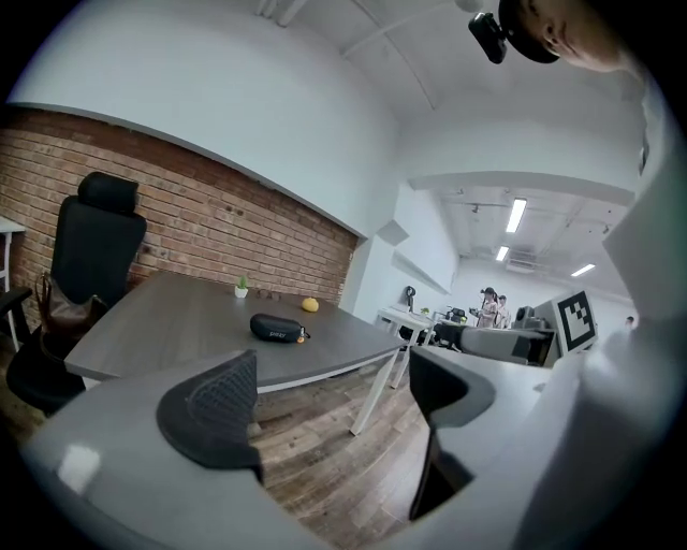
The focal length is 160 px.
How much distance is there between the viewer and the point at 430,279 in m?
3.246

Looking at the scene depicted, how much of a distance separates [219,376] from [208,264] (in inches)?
39.76

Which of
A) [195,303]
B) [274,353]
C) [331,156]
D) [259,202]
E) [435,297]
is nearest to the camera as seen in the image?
[274,353]

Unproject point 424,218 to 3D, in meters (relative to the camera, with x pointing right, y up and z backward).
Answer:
(1.395, 0.879, -2.438)

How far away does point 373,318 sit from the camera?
170.5 cm

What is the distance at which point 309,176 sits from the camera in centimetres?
99.3

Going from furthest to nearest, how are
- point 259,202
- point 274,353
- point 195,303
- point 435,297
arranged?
point 435,297 → point 259,202 → point 195,303 → point 274,353

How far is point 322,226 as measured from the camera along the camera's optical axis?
1.297m

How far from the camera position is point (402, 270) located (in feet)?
7.921

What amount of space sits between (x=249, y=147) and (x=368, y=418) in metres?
2.013

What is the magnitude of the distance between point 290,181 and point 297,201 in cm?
20.5

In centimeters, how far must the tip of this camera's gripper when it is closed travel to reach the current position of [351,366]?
47.3

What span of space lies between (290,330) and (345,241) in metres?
1.141

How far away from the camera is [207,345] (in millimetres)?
306

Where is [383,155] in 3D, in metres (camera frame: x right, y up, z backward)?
(0.465, 1.249, -1.488)

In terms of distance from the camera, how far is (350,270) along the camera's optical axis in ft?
5.199

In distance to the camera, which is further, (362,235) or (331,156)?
(362,235)

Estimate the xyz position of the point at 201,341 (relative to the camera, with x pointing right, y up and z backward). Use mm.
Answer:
(-342, -172, -307)

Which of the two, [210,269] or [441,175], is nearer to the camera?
[210,269]

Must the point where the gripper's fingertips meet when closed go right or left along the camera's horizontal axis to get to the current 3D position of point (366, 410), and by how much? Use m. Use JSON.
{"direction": "right", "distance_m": 0.160}

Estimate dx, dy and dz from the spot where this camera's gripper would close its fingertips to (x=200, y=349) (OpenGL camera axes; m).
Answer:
(-0.327, -0.125, -0.169)

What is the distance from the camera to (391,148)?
5.120 feet

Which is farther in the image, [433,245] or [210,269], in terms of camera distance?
[433,245]

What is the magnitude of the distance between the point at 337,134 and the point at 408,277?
231.4 centimetres

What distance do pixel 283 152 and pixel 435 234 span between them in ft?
10.036

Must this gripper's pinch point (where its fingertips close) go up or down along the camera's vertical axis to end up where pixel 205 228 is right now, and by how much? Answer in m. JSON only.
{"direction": "up", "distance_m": 0.296}

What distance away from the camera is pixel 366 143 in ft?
4.246
